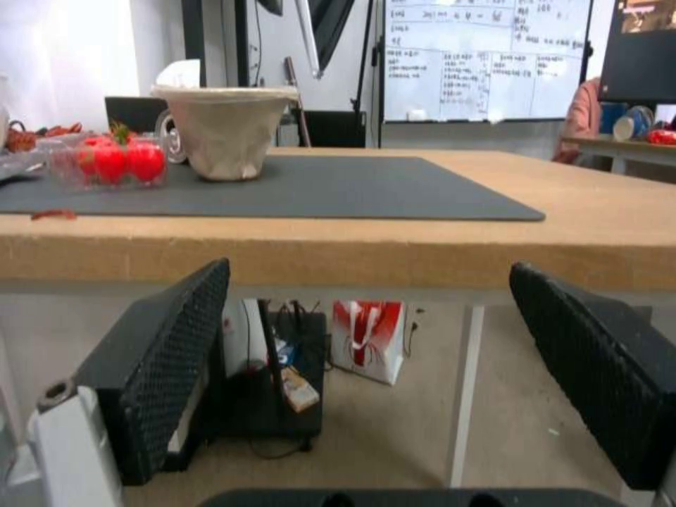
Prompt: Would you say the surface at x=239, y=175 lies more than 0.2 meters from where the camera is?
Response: Yes

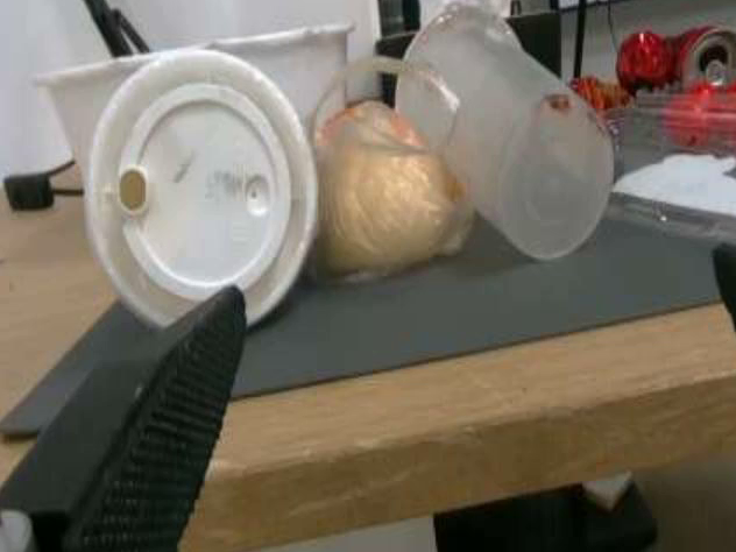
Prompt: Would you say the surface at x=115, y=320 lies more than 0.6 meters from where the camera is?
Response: No

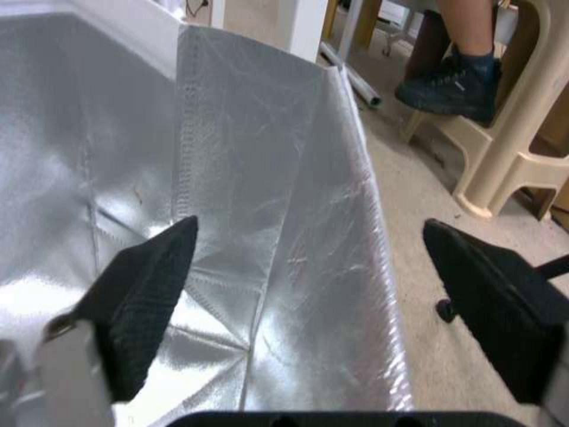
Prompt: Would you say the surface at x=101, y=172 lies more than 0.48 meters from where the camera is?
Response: No

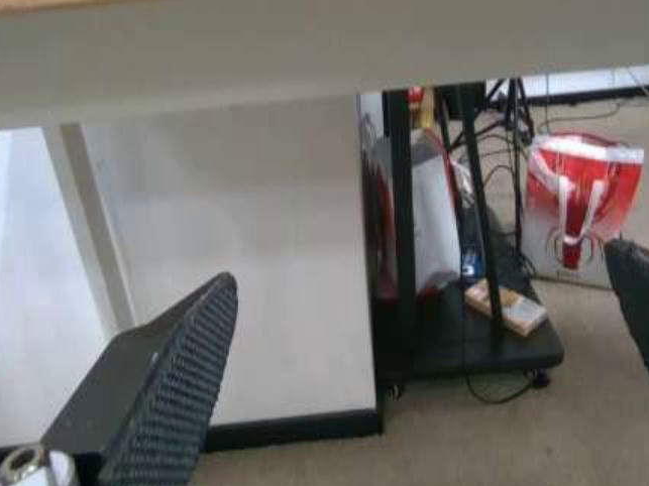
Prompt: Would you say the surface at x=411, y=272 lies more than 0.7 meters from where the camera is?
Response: Yes

